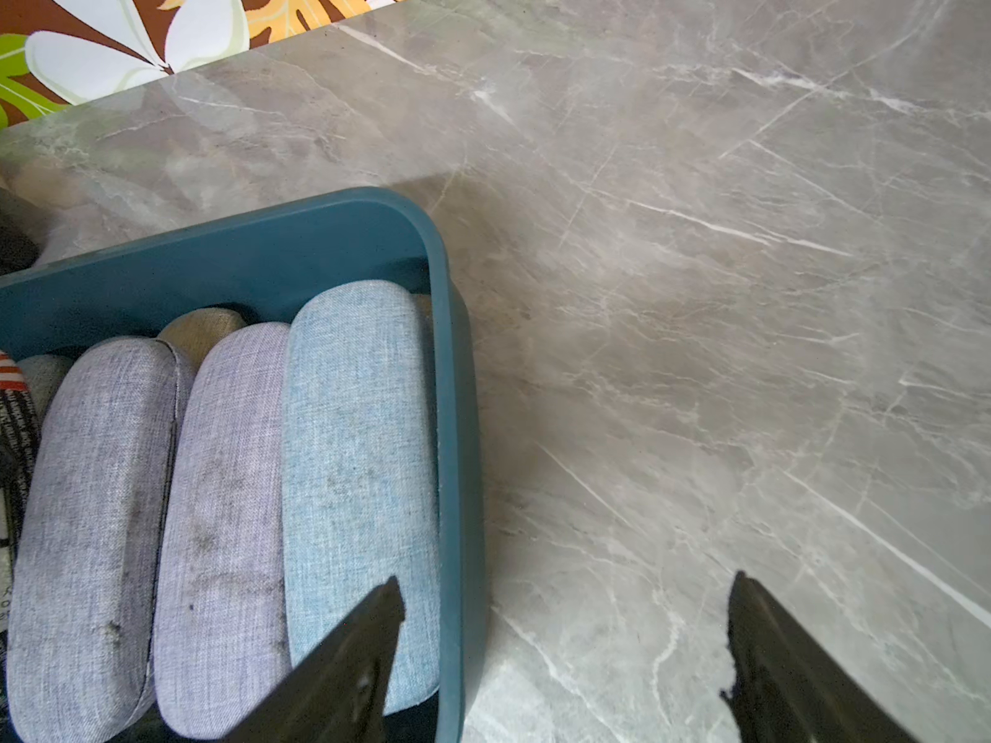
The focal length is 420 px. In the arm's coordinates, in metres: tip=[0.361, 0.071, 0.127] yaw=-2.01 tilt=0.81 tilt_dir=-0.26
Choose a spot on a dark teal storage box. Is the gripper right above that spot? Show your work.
Dark teal storage box: pixel (262, 259)
Going straight down, the gripper lands at: (602, 563)
Gap right in the picture ~ -0.175 m
Gap up in the picture ~ 0.143 m
Picture right, in the arm's axes = (cos(yaw), sin(yaw)) = (cos(-2.01), sin(-2.01)) = (-0.425, -0.905)
Picture up, in the arm's axes = (-sin(yaw), cos(yaw)) = (0.905, -0.425)
Move = gap right * picture right + gap up * picture up = -0.175 * (-0.425, -0.905) + 0.143 * (0.905, -0.425) = (0.204, 0.098) m
Goal = tip + move = (0.361, 0.071) + (0.204, 0.098) = (0.565, 0.169) m
Distance to move = sqrt(0.204**2 + 0.098**2) = 0.226 m
Lined up (within 0.02 m)? 0.226 >= 0.02, so no
